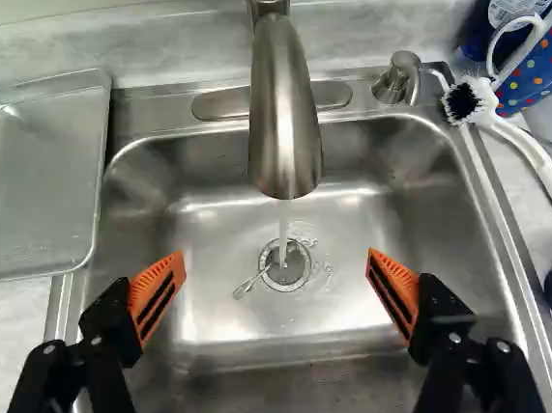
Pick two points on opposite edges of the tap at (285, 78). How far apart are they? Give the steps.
Actual size ≈ 3.7 cm
Edge pixels: (251, 80), (310, 78)
Apparent size = √((310 - 251)² + (80 - 78)²) = 59 px
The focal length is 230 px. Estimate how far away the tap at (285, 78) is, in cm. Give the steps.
Distance from the camera = focal length × actual size / apparent size = 230 × 3.7 / 59 = 14.4 cm
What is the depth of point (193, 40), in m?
0.35
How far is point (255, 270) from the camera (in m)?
0.51
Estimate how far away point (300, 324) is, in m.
0.47
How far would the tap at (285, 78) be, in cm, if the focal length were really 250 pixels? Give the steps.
Distance from the camera = focal length × actual size / apparent size = 250 × 3.7 / 59 = 15.7 cm
